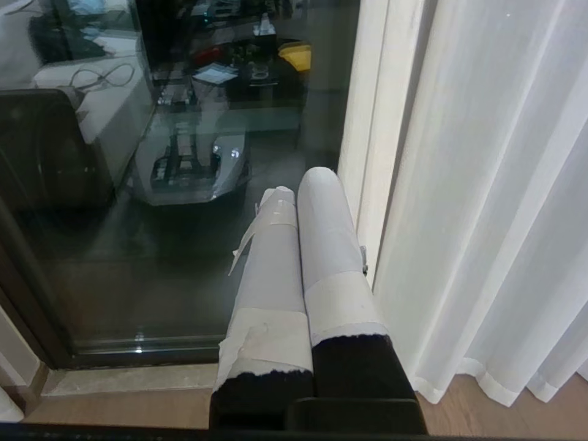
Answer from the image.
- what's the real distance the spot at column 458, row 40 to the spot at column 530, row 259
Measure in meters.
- 0.523 m.
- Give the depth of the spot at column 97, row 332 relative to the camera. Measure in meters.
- 1.169 m.
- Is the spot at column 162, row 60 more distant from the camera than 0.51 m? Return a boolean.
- True
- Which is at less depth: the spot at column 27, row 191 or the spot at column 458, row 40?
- The spot at column 458, row 40.
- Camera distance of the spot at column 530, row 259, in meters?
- 0.846 m.
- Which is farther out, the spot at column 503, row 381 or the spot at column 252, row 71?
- The spot at column 503, row 381.
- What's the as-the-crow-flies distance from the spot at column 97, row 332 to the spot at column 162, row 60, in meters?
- 0.874 m.
